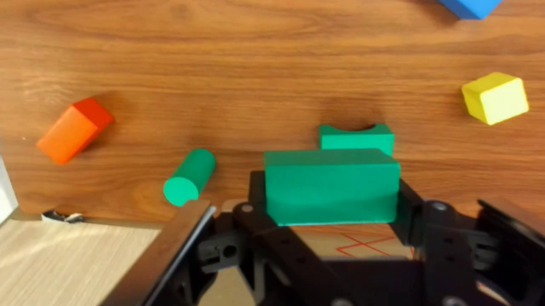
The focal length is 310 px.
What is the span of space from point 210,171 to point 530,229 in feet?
0.818

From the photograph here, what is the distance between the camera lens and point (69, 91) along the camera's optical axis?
0.308 m

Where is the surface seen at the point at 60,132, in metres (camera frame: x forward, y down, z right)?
(0.286, -0.020, -0.194)

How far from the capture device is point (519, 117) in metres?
0.281

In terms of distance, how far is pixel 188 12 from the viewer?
0.881 feet

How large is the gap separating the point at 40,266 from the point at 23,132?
14.5 cm

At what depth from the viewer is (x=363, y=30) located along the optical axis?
0.263 metres

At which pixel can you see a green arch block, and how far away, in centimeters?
[357, 140], 26.9 centimeters

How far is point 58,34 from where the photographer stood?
28.6cm

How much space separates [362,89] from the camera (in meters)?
0.283

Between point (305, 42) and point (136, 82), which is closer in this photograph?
point (305, 42)

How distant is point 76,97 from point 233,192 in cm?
18.4

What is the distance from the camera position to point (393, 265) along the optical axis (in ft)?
0.305

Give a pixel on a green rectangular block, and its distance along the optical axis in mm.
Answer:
(332, 199), 143 mm

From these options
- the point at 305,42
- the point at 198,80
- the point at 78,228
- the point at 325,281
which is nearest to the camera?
the point at 325,281

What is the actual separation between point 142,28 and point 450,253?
11.33 inches

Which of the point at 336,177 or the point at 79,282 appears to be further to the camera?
the point at 79,282

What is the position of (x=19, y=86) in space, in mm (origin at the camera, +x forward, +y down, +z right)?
(311, -67, -252)

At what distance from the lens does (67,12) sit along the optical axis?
0.909 ft
